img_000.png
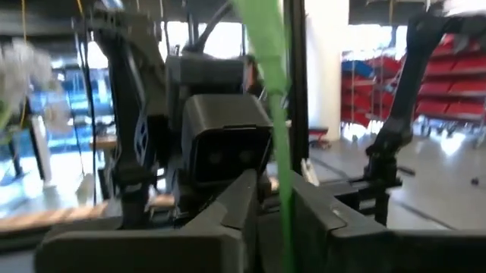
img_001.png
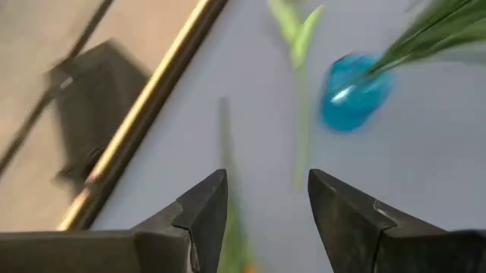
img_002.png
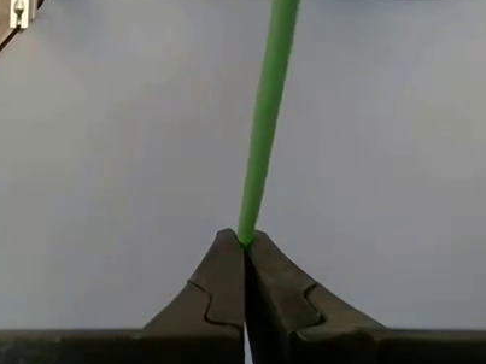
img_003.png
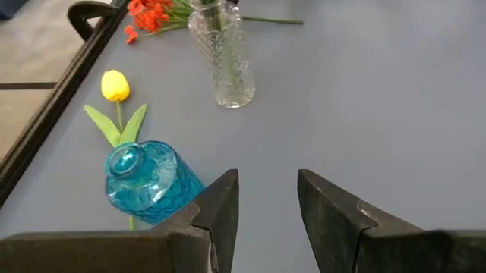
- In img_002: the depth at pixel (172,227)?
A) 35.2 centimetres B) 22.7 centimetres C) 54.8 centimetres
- B)
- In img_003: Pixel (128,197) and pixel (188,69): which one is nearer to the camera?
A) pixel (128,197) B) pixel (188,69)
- A)
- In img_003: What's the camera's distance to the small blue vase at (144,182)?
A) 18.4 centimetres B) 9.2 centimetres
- A)
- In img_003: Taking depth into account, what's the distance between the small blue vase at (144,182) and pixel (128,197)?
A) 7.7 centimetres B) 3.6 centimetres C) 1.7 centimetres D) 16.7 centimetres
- C)
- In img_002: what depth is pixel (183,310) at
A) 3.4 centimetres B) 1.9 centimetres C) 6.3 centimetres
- C)
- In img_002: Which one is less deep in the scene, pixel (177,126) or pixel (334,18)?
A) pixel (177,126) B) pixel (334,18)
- A)
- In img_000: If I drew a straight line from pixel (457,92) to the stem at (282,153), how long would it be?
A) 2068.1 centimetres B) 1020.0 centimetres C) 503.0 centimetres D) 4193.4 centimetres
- C)
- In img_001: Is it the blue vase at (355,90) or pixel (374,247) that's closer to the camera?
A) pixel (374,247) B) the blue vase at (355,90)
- A)
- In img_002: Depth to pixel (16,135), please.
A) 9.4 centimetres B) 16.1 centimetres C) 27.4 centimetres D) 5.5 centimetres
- C)
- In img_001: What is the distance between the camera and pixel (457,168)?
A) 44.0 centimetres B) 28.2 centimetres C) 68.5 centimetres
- B)
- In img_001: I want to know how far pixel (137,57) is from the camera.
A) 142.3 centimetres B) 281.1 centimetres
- A)
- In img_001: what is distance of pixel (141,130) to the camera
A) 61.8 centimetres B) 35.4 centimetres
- B)
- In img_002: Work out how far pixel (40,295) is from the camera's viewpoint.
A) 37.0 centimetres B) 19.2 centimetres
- B)
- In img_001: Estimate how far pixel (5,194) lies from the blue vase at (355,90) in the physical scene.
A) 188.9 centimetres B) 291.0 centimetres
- A)
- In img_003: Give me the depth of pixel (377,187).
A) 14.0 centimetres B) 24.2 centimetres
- B)
